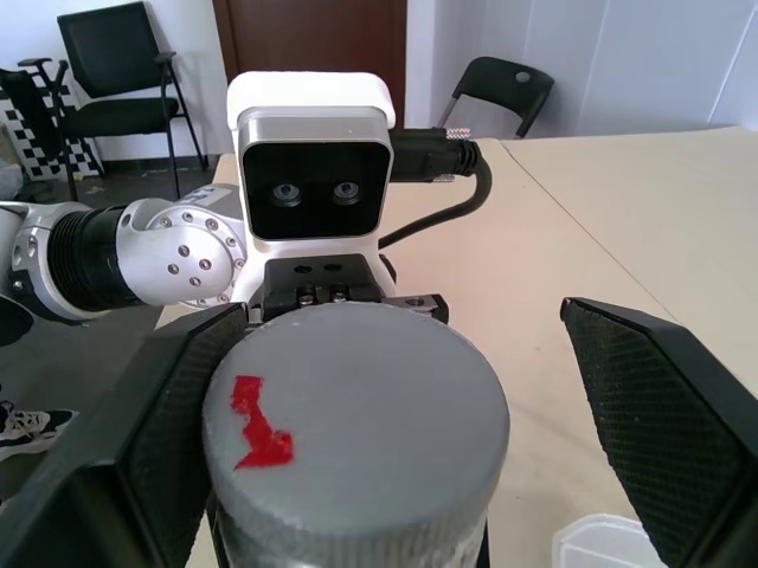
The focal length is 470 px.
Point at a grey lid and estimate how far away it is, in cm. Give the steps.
Position in the image: (391, 407)
Endpoints: (207, 453), (505, 409)
Span in pixels = √((505 - 207)² + (453 - 409)²) = 301 px
Actual span ≈ 4.6 cm
Distance = focal length · actual span / span in pixels = 470 · 4.6 / 301 = 7.2 cm
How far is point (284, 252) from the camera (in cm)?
15.7
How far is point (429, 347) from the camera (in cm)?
8.2
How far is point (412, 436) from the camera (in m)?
0.067
